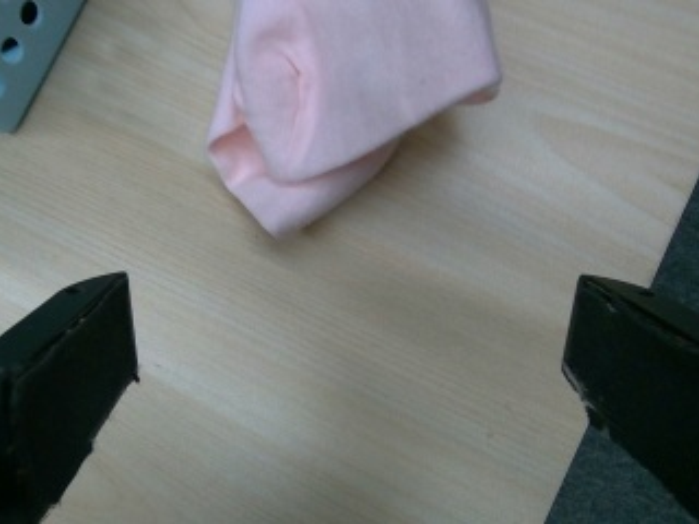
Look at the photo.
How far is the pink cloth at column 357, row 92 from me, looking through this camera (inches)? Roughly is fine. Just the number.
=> 5
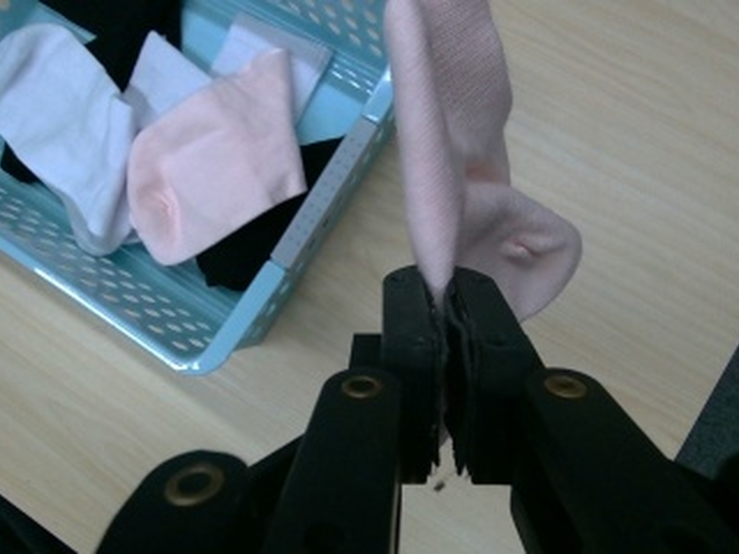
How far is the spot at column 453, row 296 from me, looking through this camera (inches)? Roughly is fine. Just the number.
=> 4
